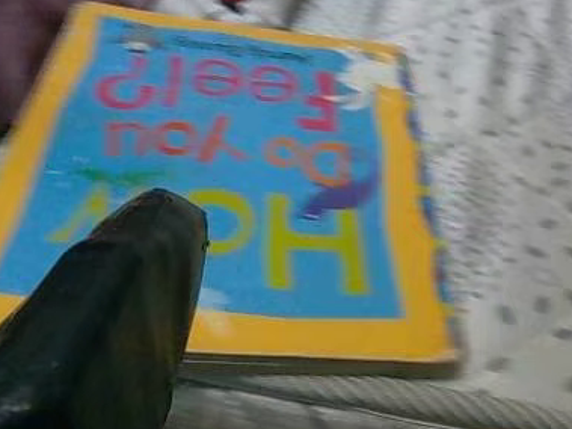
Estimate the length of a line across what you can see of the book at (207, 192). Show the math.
Physical span ~ 16.5 cm
Opposite edges: (2, 165), (434, 223)
Span in the image = sqrt((434 - 2)**2 + (223 - 165)**2) = 436 px
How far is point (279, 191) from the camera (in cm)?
24.4
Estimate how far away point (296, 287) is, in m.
0.214
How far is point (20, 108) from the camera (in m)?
0.269
